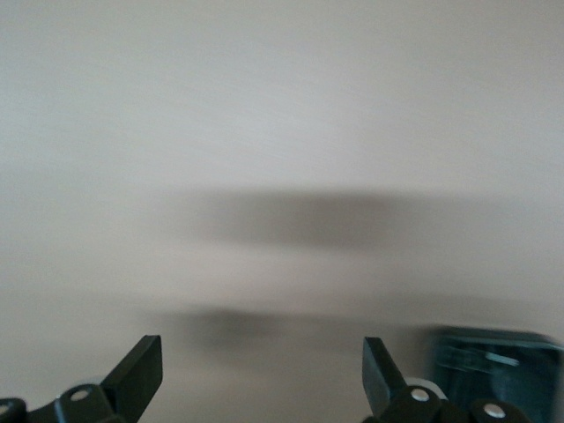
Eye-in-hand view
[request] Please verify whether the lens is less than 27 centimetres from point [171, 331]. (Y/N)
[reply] Y.
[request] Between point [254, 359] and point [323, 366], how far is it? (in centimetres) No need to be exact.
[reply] 4 centimetres.
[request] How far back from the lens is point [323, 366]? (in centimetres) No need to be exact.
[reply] 21 centimetres.
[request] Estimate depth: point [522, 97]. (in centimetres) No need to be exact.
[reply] 18 centimetres.
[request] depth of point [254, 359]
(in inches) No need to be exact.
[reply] 8 inches.
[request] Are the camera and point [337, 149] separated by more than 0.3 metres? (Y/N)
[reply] N.
